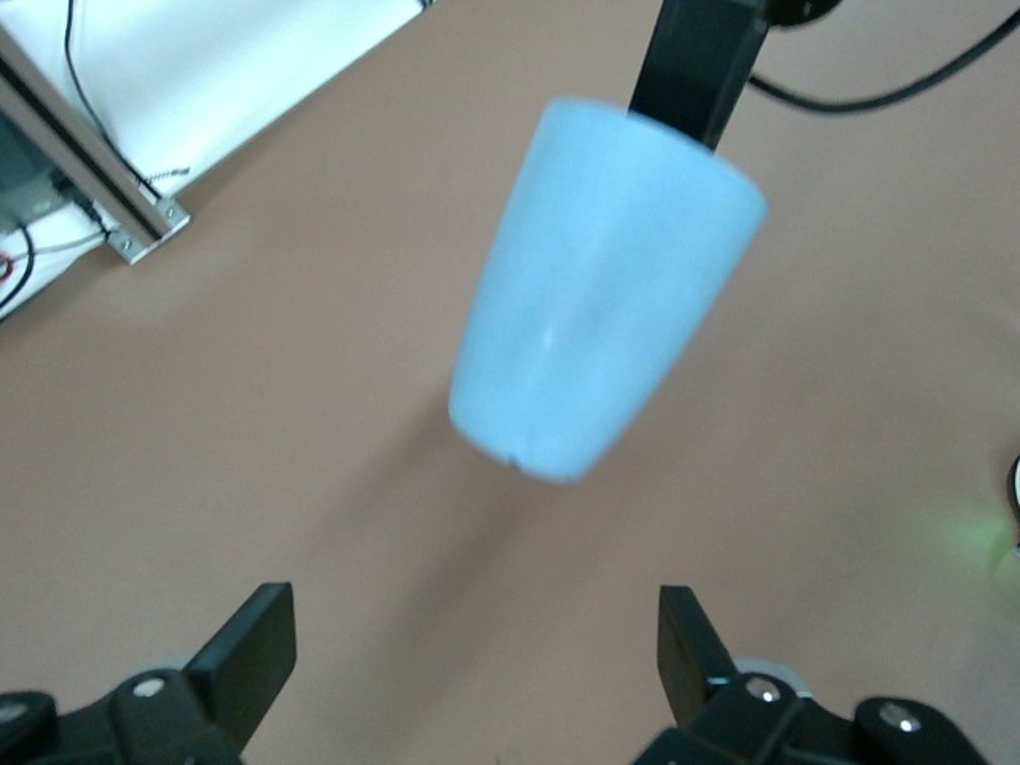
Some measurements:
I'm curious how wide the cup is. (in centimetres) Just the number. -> 10.2
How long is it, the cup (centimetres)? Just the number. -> 16.1
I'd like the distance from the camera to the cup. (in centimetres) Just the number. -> 26.6
